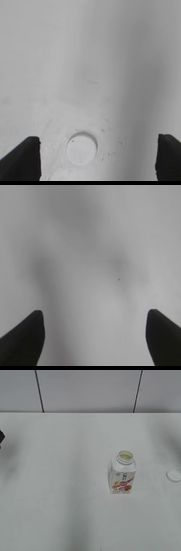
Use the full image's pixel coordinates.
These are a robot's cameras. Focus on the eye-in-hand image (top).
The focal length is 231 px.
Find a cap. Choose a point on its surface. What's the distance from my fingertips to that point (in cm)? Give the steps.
Where the fingertips would meet: at (99, 153), depth ≈ 12.1 cm
Cap: at (81, 148), depth ≈ 30.3 cm
Forward = object depth - fingertip depth = 30.3 - 12.1 = 18.2 cm
Right of the fingertips ≈ -2.5 cm
Down from the fingertips ≈ 3.2 cm
Total distance = √(forward² + right² + down²) = √(18.2² + (-2.5)² + 3.2²) = 18.6 cm
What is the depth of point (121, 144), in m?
0.304
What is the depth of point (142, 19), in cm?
29.1
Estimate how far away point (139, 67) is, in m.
0.296
